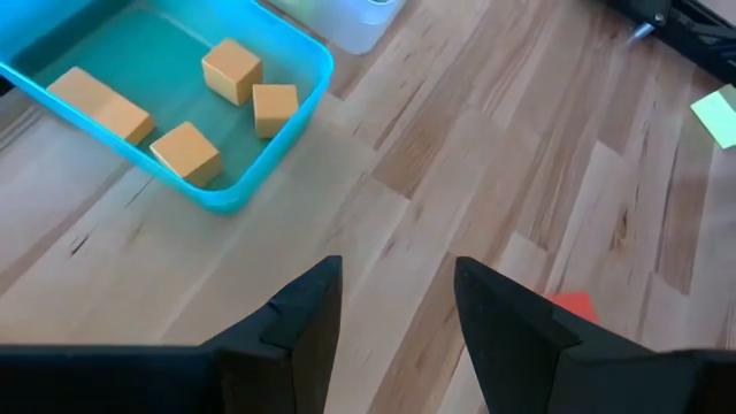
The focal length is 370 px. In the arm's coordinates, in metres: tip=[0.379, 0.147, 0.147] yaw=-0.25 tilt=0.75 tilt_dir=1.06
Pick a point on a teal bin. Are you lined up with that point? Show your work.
Teal bin: pixel (139, 41)
Going straight down, the gripper lands at: (332, 322)
Offset right in the picture ≈ -0.157 m
Offset up in the picture ≈ 0.204 m
Picture right, in the arm's axes = (cos(yaw), sin(yaw)) = (cos(-0.25), sin(-0.25)) = (0.969, -0.247)
Picture up, in the arm's axes = (-sin(yaw), cos(yaw)) = (0.247, 0.969)
Move = offset right × picture right + offset up × picture up = -0.157 × (0.969, -0.247) + 0.204 × (0.247, 0.969) = (-0.102, 0.236) m
New position = tip + move = (0.379, 0.147) + (-0.102, 0.236) = (0.277, 0.383) m
Length of the move = √((-0.102)² + 0.236²) = 0.257 m
Lined up (within 0.02 m)? 0.257 ≥ 0.02, so no
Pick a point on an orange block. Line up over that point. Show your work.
Orange block: pixel (576, 303)
Going straight down, the gripper lands at: (332, 322)
Offset right in the picture ≈ 0.192 m
Offset up in the picture ≈ 0.016 m
Picture right, in the arm's axes = (cos(yaw), sin(yaw)) = (cos(-0.25), sin(-0.25)) = (0.969, -0.247)
Picture up, in the arm's axes = (-sin(yaw), cos(yaw)) = (0.247, 0.969)
Move = offset right × picture right + offset up × picture up = 0.192 × (0.969, -0.247) + 0.016 × (0.247, 0.969) = (0.190, -0.032) m
New position = tip + move = (0.379, 0.147) + (0.190, -0.032) = (0.569, 0.115) m
Length of the move = √(0.190² + (-0.032)²) = 0.193 m
Already lined up (within 0.02 m)? 0.193 ≥ 0.02, so no
